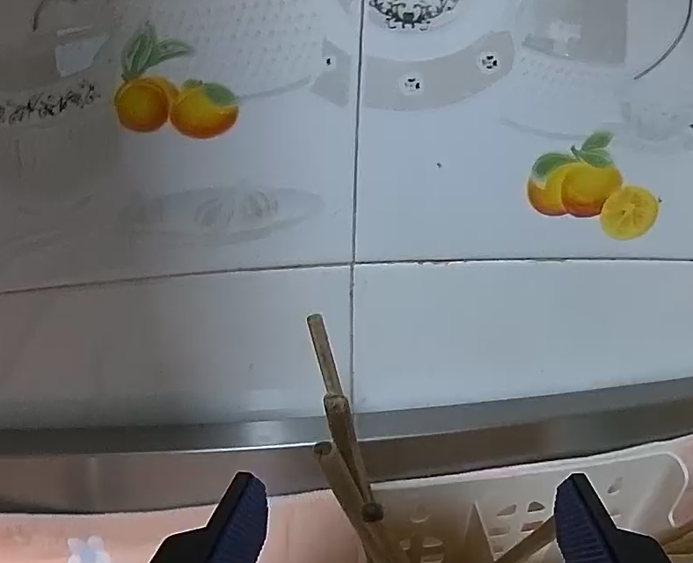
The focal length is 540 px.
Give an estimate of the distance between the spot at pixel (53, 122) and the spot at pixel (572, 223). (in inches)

approximately 12.0 in

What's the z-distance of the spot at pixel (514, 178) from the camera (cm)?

approximately 29.4 cm

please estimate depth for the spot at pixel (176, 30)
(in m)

approximately 0.239 m

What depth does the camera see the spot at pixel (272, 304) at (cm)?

approximately 31.5 cm

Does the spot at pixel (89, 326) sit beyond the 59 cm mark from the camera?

nope

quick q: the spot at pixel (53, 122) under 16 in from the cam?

yep

